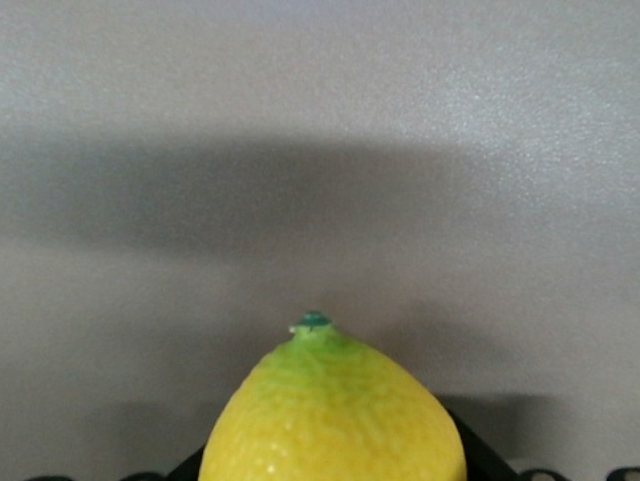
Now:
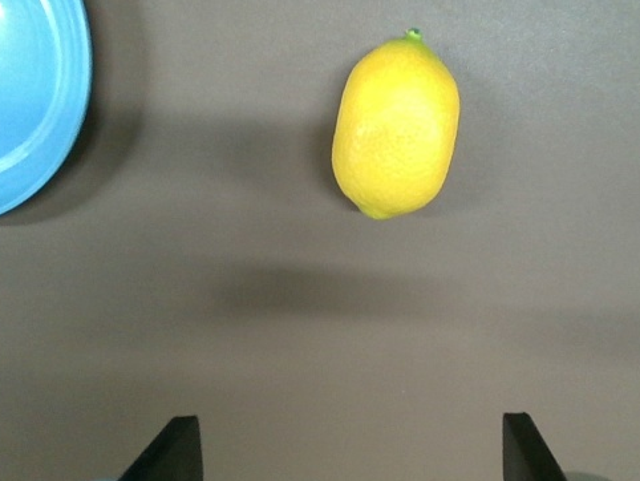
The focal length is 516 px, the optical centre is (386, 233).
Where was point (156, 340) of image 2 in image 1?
out of view
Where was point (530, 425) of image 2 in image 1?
on the gripper
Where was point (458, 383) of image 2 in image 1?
out of view
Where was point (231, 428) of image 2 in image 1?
out of view
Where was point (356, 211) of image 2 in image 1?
out of view
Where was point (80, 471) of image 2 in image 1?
out of view
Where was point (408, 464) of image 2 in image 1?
out of view
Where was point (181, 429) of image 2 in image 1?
on the gripper
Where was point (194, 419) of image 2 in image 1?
on the gripper
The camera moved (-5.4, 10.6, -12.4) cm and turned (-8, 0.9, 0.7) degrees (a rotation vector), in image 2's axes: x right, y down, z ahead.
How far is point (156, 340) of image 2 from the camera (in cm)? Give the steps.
Same point in image 1: out of view, so can't triangulate
Depth ≈ 32.0 cm
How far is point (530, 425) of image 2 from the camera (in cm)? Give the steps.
Same point in image 1: it moves with the camera, so can't triangulate
Depth ≈ 13.8 cm
